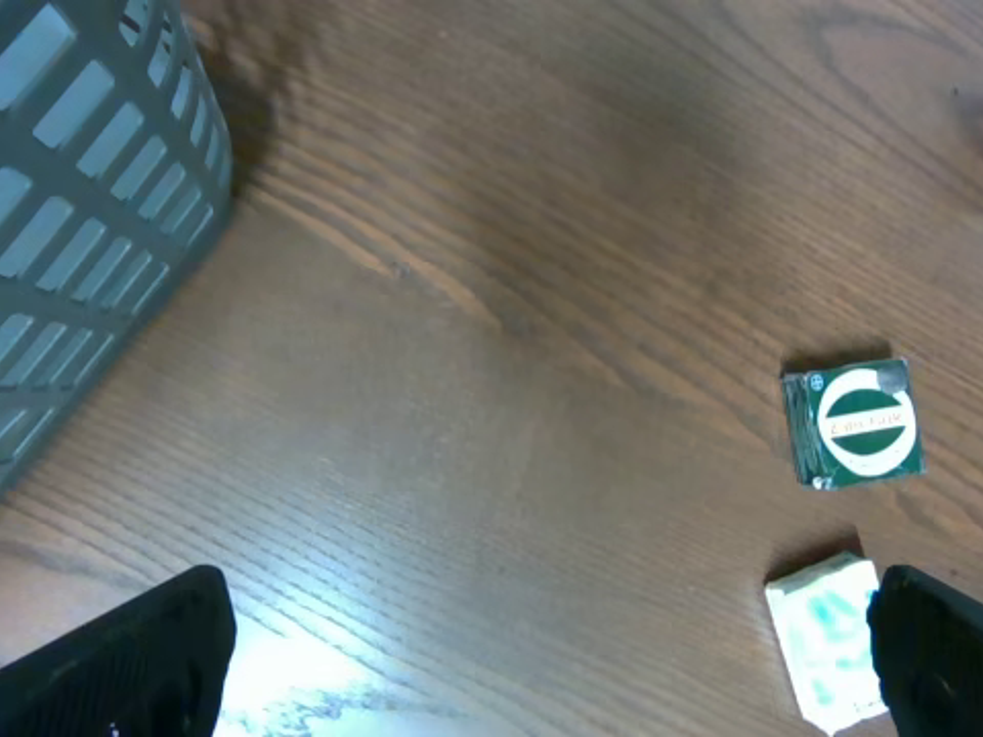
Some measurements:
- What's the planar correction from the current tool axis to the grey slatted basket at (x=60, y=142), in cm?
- left by 12.7 centimetres, then up by 5.0 centimetres
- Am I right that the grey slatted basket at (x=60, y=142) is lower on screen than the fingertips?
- no
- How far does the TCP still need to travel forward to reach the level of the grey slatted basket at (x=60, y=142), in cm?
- approx. 11.1 centimetres
